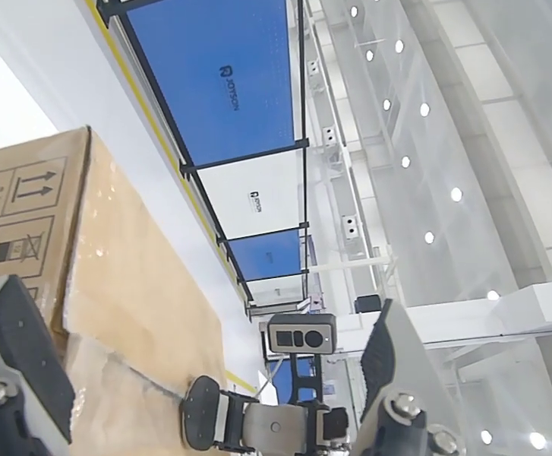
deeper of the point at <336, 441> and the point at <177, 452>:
the point at <336, 441>
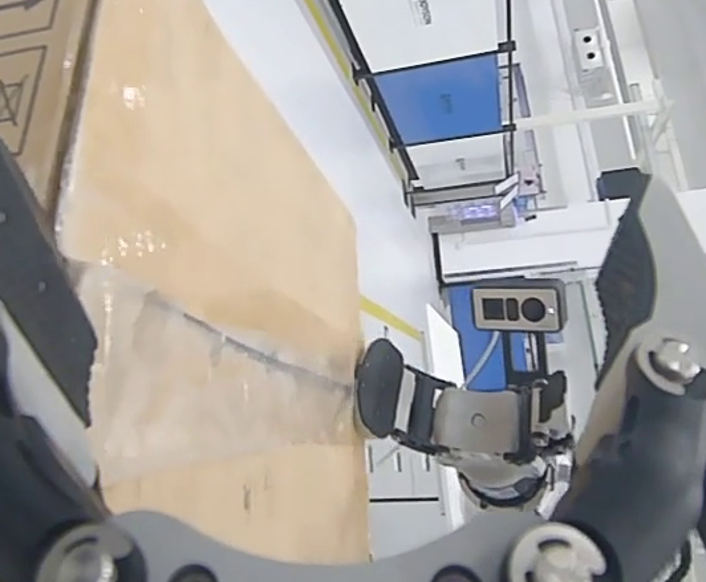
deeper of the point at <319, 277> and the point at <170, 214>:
the point at <319, 277>
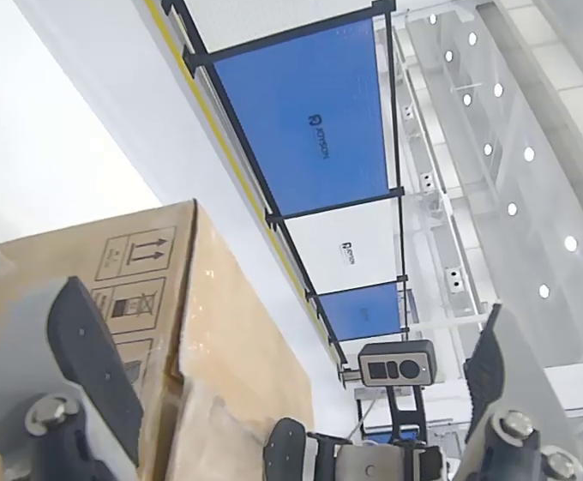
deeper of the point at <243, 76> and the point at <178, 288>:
the point at <243, 76>
